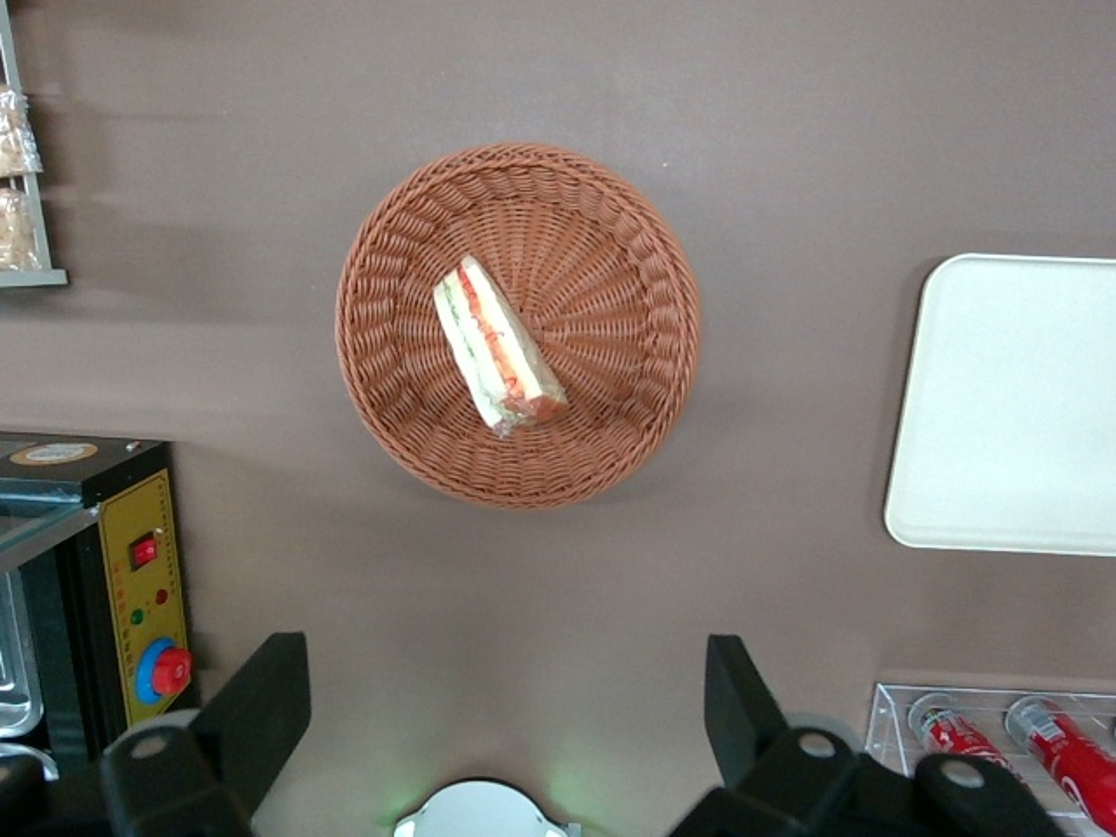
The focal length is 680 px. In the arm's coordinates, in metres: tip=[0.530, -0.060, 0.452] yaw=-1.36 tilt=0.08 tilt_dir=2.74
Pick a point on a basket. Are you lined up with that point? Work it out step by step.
Basket: pixel (621, 264)
Spot straight below the gripper: (569, 371)
Offset right in the picture ≈ 0.044 m
Offset up in the picture ≈ 0.091 m
Picture right, in the arm's axes = (cos(yaw), sin(yaw)) = (cos(-1.36), sin(-1.36)) = (0.209, -0.978)
Picture up, in the arm's axes = (-sin(yaw), cos(yaw)) = (0.978, 0.209)
Move = offset right × picture right + offset up × picture up = 0.044 × (0.209, -0.978) + 0.091 × (0.978, 0.209) = (0.098, -0.024) m
Goal = tip + move = (0.530, -0.060) + (0.098, -0.024) = (0.628, -0.084) m
Distance to move = √(0.098² + (-0.024)²) = 0.101 m
Lined up (within 0.02 m)? 0.101 ≥ 0.02, so no
